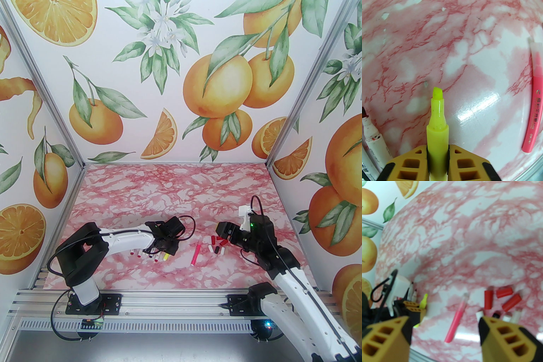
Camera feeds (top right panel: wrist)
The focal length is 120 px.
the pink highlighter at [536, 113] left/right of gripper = right
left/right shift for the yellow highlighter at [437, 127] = right 0.5 centimetres
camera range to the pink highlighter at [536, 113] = 9.0 centimetres
